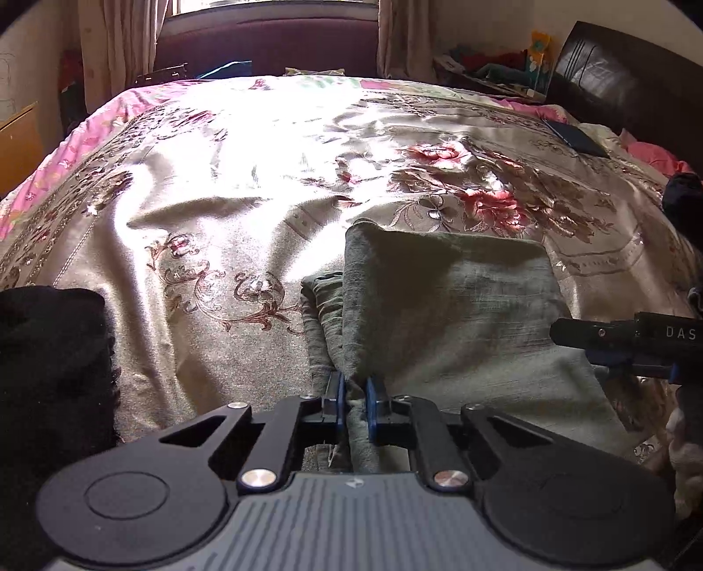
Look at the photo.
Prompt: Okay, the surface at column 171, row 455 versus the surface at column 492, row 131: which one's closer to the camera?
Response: the surface at column 171, row 455

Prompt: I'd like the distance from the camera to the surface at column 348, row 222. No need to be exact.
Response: approximately 31 centimetres

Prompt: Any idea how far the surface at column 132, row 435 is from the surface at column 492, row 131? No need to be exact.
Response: approximately 78 centimetres

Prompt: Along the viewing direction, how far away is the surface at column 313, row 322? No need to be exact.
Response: approximately 21 centimetres

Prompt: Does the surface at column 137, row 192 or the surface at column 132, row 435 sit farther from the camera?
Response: the surface at column 137, row 192

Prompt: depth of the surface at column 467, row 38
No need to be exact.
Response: approximately 154 centimetres

